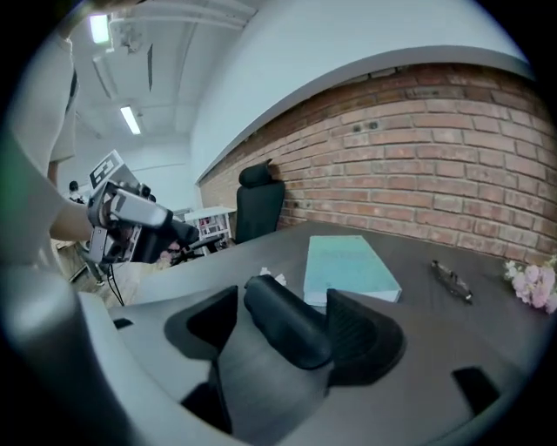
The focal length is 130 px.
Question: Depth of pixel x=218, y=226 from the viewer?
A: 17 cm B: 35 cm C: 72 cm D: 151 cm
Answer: D

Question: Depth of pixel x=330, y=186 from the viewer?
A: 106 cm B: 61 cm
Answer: B

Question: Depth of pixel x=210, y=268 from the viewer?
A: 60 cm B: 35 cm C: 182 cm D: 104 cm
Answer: B

